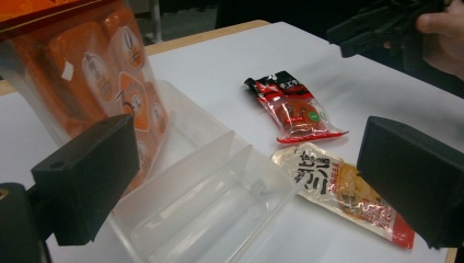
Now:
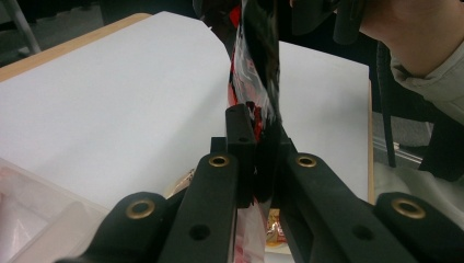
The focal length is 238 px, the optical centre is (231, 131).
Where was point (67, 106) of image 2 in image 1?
[206, 77]
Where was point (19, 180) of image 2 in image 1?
[189, 111]
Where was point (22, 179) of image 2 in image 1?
[192, 111]
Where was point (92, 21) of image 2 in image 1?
[203, 21]
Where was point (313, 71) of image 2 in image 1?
[417, 100]
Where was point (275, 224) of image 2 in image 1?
[361, 204]
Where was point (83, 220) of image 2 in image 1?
[229, 146]
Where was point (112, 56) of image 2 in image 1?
[239, 48]
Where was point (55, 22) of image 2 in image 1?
[175, 17]
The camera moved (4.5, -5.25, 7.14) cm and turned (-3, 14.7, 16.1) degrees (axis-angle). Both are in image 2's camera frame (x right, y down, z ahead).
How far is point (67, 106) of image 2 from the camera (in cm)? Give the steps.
Same point in image 1: (206, 77)
Lens distortion: small
Without the rotation = (206, 77) rotated by (3, -14.7, -16.1) degrees = (124, 78)
Disparity in x = 124 - 67 = 57 px
Pixels from centre = 124 - 231 = -107 px
Depth = (focal length * move right - pixels from centre * move ahead) / disparity = (238 * 4.5 - (-107) * 7.14) / 57 = (1071 - (-763.98)) / 57 = 1834.98 / 57 = 32.2 cm
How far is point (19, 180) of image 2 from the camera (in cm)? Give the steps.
Same point in image 1: (189, 111)
Lens distortion: small
Without the rotation = (189, 111) rotated by (3, -14.7, -16.1) degrees = (116, 119)
Disparity in x = 116 - 19 = 97 px
Pixels from centre = 116 - 231 = -115 px
Depth = (focal length * move right - pixels from centre * move ahead) / disparity = (238 * 4.5 - (-115) * 7.14) / 97 = (1071 - (-821.1)) / 97 = 1892.1 / 97 = 19.5 cm
